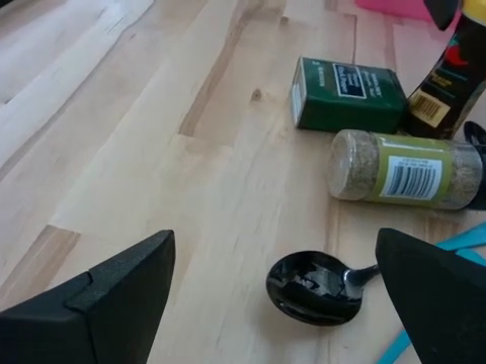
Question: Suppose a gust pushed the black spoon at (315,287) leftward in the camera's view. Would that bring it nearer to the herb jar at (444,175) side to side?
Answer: No

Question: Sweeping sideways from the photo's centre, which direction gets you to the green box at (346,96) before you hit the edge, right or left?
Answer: Right

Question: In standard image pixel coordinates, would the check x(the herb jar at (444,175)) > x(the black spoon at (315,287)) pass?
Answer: Yes

